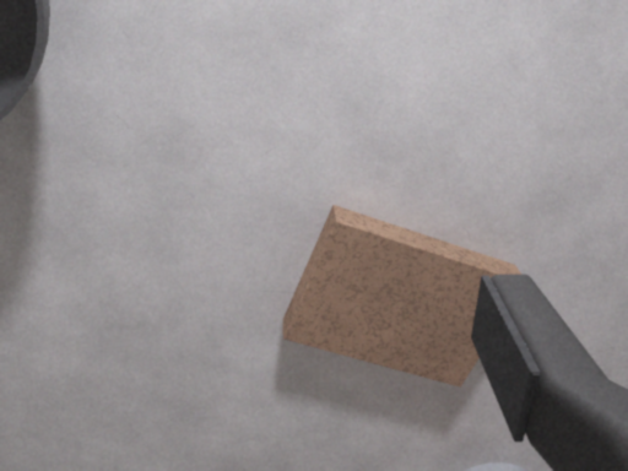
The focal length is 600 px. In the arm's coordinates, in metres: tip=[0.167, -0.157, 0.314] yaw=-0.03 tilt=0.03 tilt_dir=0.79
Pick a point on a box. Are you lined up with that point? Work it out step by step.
Box: at (390, 297)
Going straight down, the gripper lands at: (260, 44)
Error right in the picture ≈ 0.081 m
Error up in the picture ≈ -0.156 m
Picture right, in the arm's axes = (cos(yaw), sin(yaw)) = (cos(-0.03), sin(-0.03)) = (1.000, -0.030)
Picture up, in the arm's axes = (-sin(yaw), cos(yaw)) = (0.030, 1.000)
Move = error right × picture right + error up × picture up = 0.081 × (1.000, -0.030) + (-0.156) × (0.030, 1.000) = (0.076, -0.158) m
Target = tip + move = (0.167, -0.157) + (0.076, -0.158) = (0.243, -0.315) m
Distance to move = √(0.076² + (-0.158)²) = 0.175 m
Lined up (within 0.02 m)? 0.175 ≥ 0.02, so no
